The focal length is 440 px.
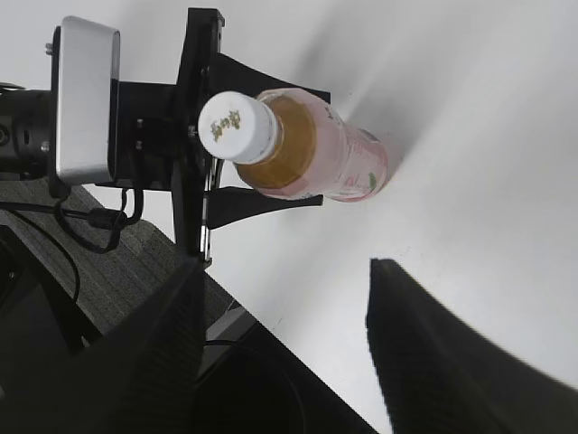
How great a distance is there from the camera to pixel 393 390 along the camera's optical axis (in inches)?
3.91

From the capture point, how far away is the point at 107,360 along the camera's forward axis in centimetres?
7.5

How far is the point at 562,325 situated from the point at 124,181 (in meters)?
0.318

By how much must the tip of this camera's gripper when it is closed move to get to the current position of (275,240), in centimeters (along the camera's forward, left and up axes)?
(30.1, 1.3, -1.2)

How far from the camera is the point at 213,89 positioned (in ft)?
0.924

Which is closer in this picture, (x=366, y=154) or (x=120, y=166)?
(x=120, y=166)

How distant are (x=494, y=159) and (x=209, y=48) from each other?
8.93 inches

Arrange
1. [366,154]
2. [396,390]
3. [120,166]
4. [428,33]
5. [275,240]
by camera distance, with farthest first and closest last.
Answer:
[275,240]
[428,33]
[366,154]
[120,166]
[396,390]

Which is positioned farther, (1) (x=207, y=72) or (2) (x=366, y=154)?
(2) (x=366, y=154)

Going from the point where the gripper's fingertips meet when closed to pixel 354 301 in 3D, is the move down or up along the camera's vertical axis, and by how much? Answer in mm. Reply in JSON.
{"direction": "down", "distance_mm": 63}

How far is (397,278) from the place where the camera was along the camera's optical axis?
0.340 ft

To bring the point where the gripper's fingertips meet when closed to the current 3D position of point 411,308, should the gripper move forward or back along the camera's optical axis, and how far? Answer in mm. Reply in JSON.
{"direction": "back", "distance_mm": 31}

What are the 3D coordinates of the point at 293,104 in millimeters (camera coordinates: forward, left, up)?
(247, -1, 54)

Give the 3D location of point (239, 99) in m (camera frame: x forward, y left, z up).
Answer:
(0.209, 0.024, 0.048)

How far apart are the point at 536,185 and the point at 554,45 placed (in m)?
0.104

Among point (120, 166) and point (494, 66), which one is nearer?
point (120, 166)

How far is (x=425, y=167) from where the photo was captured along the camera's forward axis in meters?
0.365

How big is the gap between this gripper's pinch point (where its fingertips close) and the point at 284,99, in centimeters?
15.1

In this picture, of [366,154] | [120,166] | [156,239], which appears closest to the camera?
[120,166]

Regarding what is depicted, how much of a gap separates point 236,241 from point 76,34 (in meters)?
0.267

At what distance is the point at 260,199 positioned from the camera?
0.301 metres

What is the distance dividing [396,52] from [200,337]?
33.0 cm

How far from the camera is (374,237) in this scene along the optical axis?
382 millimetres

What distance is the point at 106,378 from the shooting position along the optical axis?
0.069 m

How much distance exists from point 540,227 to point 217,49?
26.3 centimetres

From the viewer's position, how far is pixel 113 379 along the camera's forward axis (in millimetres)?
69

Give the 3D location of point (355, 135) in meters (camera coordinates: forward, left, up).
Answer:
(0.304, -0.044, 0.045)
